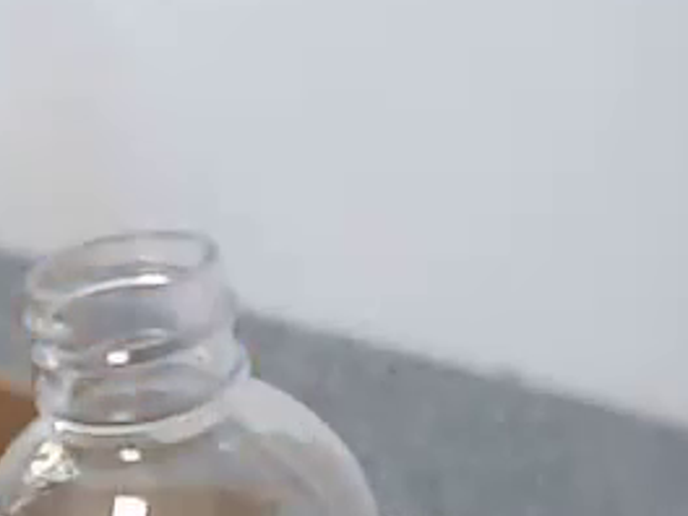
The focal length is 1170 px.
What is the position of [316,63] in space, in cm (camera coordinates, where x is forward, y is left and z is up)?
(47.3, 1.1, 7.7)

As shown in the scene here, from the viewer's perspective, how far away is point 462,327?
500mm

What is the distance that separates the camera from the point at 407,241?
0.492m

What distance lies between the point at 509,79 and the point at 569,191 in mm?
50

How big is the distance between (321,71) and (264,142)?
3.9 cm

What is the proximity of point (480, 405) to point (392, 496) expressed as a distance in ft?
0.259

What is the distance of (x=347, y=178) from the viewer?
0.488 m

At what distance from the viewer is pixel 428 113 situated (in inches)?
18.54

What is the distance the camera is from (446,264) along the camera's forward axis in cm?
49.1

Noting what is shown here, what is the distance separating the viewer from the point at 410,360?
50.0 centimetres

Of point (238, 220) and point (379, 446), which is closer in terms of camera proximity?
point (379, 446)

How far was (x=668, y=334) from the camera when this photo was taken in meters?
0.480

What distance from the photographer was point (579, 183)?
18.41 inches

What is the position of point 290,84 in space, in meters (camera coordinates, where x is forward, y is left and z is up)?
(0.479, 0.022, 0.070)

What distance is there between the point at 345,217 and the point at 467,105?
0.226 feet

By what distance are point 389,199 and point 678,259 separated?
0.370 feet

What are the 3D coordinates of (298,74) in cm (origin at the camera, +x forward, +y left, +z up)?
(47.6, 1.9, 7.4)

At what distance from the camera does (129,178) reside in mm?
511

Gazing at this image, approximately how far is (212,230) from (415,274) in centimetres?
9.0
